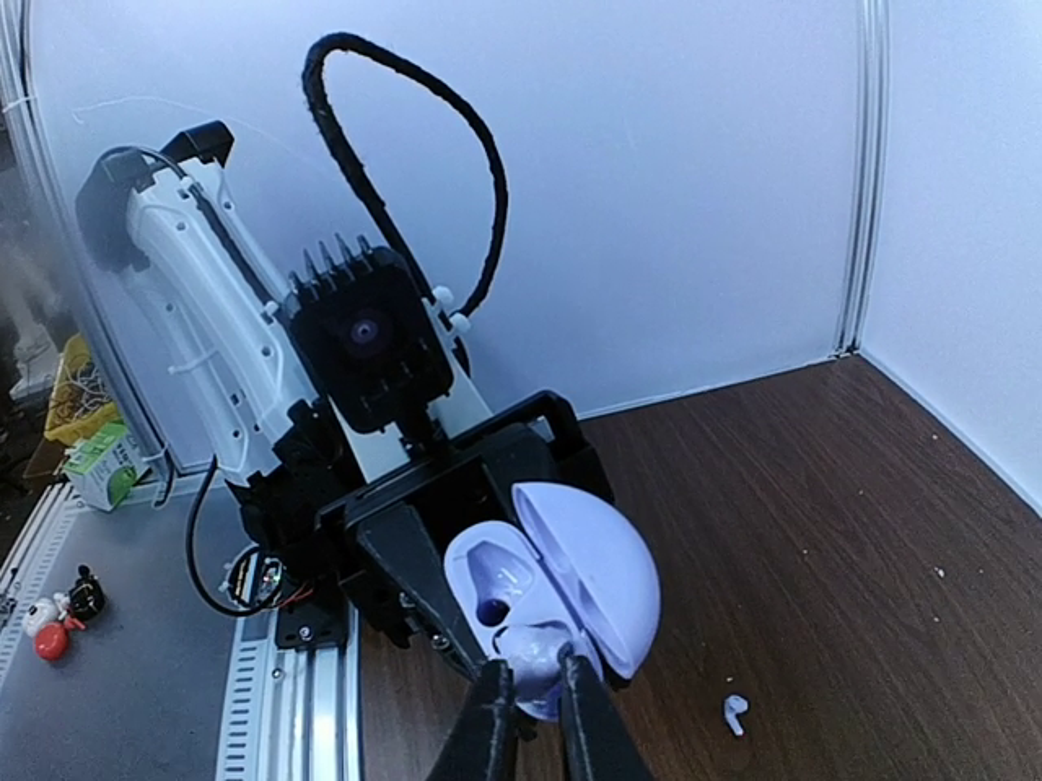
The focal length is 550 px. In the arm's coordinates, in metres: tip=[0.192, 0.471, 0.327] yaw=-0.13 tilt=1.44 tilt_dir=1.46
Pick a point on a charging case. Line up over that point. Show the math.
Charging case: at (577, 581)
Spot straight below the gripper: (545, 711)
Offset right in the image ≈ 0.008 m
Offset up in the image ≈ 0.020 m
Image right, in the arm's axes = (cos(yaw), sin(yaw)) = (cos(-0.13), sin(-0.13)) = (0.992, -0.130)
Image up, in the arm's axes = (-sin(yaw), cos(yaw)) = (0.130, 0.992)
Move = offset right * image right + offset up * image up = 0.008 * (0.992, -0.130) + 0.020 * (0.130, 0.992) = (0.011, 0.019) m
Goal = tip + move = (0.192, 0.471) + (0.011, 0.019) = (0.203, 0.490) m
Length of the move = sqrt(0.011^2 + 0.019^2) = 0.022 m
Already lined up (within 0.02 m)? 0.022 >= 0.02, so no
